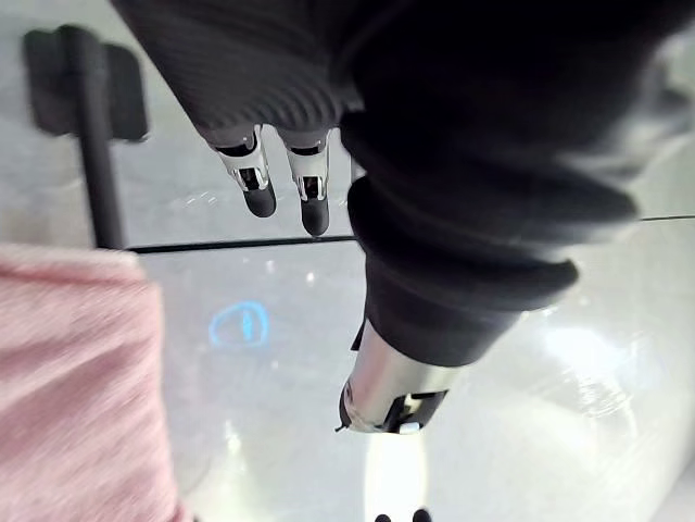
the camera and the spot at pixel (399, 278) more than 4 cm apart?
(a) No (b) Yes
b
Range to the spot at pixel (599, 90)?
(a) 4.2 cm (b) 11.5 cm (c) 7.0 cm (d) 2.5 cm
a
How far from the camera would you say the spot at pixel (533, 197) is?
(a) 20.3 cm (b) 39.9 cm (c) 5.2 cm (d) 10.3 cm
c
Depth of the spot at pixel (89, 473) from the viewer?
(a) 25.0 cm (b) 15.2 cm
b
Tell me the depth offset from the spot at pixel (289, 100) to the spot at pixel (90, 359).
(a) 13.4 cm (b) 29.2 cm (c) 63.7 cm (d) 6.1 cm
d
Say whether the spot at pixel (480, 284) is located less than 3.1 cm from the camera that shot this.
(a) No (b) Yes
a
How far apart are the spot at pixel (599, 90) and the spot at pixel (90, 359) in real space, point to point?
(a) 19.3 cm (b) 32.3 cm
a
